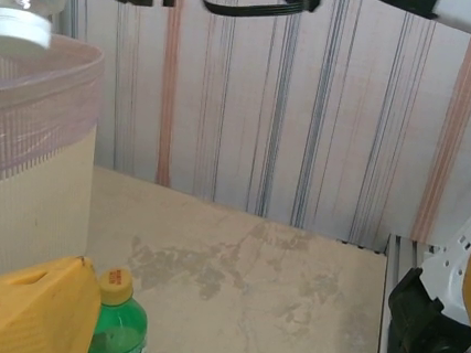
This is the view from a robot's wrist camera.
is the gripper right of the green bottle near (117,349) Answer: yes
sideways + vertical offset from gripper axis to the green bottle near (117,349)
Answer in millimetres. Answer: left by 145 mm, down by 293 mm
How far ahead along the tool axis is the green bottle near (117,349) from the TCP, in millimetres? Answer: 186 mm
